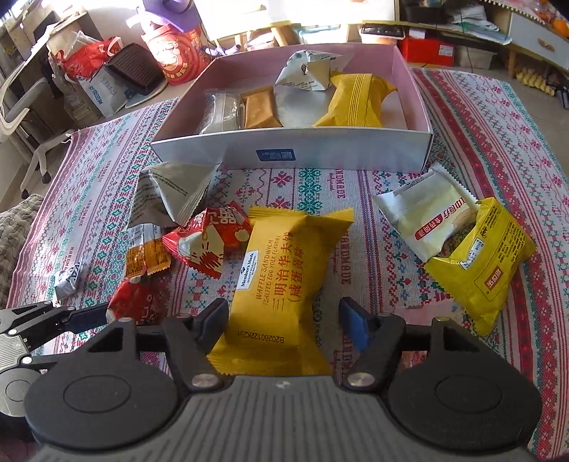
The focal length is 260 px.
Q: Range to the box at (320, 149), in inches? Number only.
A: 7.8
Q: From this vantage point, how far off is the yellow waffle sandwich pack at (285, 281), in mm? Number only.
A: 117
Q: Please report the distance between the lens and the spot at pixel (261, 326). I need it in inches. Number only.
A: 4.4
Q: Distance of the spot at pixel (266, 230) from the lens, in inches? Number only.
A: 5.4
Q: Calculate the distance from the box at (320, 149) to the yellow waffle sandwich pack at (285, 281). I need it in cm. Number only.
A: 12.4
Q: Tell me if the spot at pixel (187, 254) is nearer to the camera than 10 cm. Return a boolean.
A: false
